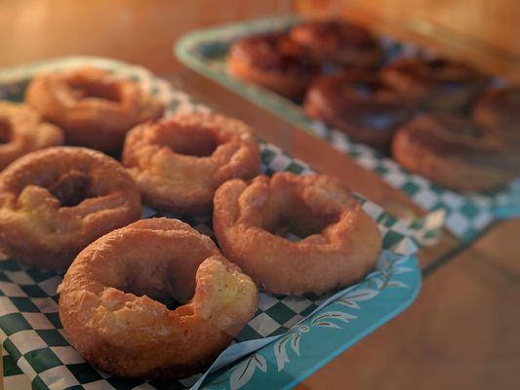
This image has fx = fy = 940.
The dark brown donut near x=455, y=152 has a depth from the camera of 62.6 centimetres.
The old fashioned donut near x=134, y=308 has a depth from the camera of 39.7 centimetres.
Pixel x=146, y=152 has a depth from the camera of 49.9 centimetres.
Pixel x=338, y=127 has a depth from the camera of 67.1 centimetres.
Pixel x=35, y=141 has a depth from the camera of 51.8 centimetres.
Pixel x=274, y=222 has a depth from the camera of 47.4 centimetres.
